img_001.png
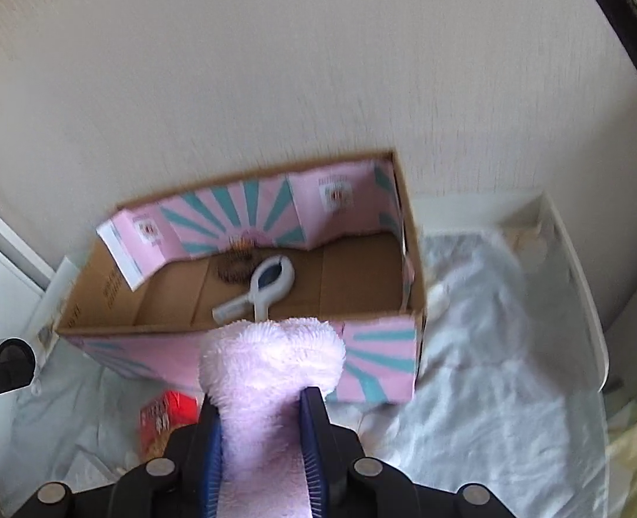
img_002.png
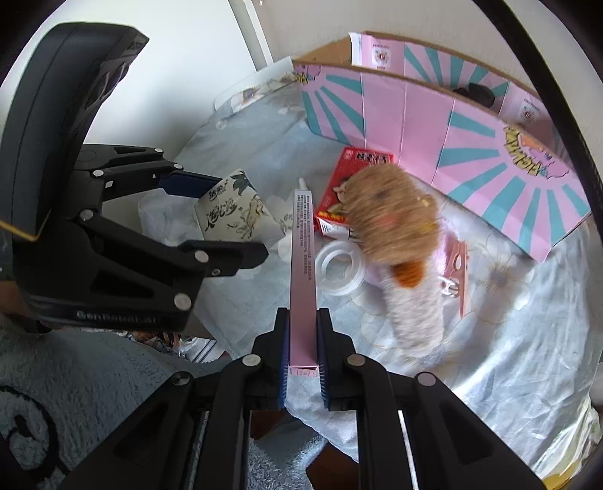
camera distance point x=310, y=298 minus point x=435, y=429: 0.076 metres
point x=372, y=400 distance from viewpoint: 0.053 metres
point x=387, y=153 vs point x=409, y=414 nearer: point x=409, y=414
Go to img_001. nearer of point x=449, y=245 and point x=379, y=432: point x=379, y=432
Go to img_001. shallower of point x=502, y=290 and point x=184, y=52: point x=184, y=52
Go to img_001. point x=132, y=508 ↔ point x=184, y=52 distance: 0.310 metres
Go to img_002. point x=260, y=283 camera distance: 0.191 metres
